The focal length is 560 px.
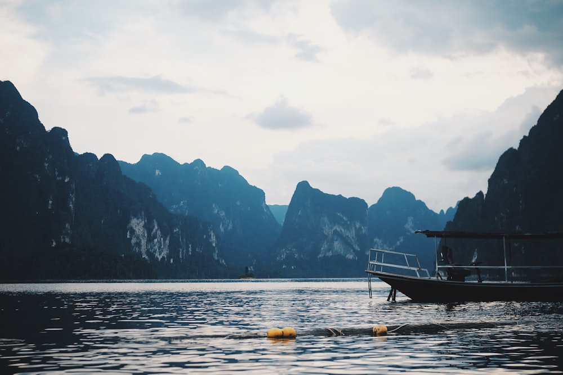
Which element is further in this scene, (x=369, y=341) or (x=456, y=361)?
(x=369, y=341)

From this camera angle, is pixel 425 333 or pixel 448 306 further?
pixel 448 306

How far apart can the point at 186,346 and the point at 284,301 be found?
38.5 metres

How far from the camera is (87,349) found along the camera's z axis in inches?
784

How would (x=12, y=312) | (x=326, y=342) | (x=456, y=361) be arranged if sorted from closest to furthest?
(x=456, y=361), (x=326, y=342), (x=12, y=312)

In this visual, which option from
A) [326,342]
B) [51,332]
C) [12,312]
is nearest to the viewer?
[326,342]

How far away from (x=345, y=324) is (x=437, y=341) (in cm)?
905

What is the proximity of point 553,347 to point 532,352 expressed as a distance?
157cm

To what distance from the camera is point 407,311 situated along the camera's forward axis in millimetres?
37500

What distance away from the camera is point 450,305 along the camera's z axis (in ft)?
143

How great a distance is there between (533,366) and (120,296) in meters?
65.9

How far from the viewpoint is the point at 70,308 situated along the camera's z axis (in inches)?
1772

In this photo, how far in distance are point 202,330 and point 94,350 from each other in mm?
7510

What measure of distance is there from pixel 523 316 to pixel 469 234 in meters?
12.0

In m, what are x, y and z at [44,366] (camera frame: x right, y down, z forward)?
(-6.85, 5.19, 16.09)

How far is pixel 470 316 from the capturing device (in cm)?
3284

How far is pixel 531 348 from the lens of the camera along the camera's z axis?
62.4 feet

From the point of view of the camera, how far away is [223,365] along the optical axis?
16250 millimetres

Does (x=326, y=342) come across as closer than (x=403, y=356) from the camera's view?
No

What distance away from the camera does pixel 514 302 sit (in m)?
48.4

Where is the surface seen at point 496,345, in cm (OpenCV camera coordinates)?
(766, 564, 1988)

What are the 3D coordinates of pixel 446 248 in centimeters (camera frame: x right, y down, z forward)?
(1354, 498, 4566)

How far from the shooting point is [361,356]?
17.6 metres
